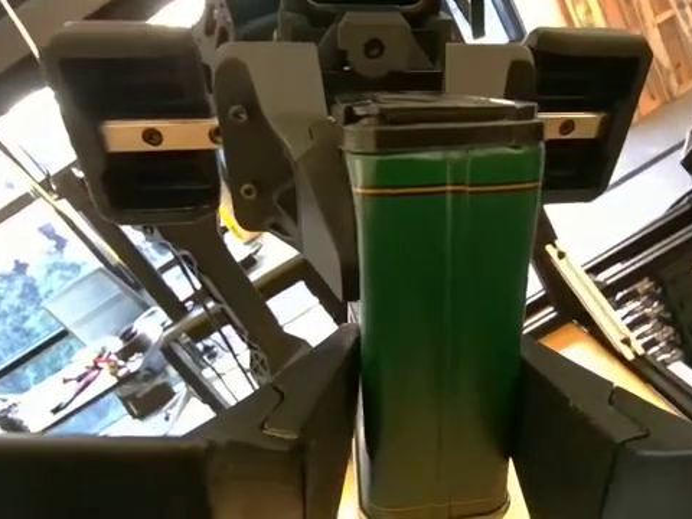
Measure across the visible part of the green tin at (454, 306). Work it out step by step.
Actual span: about 2.8 cm
Opposite edges: (361, 306), (524, 306)
Apparent span = 524 - 361 = 163 px
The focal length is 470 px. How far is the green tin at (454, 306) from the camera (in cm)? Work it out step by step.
Depth = focal length * actual span / apparent span = 470 * 2.8 / 163 = 8.1 cm
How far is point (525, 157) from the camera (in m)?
0.073
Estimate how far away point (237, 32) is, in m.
0.214
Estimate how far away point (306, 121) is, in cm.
12.9
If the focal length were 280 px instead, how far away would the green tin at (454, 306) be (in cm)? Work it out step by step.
Depth = focal length * actual span / apparent span = 280 * 2.8 / 163 = 4.8 cm
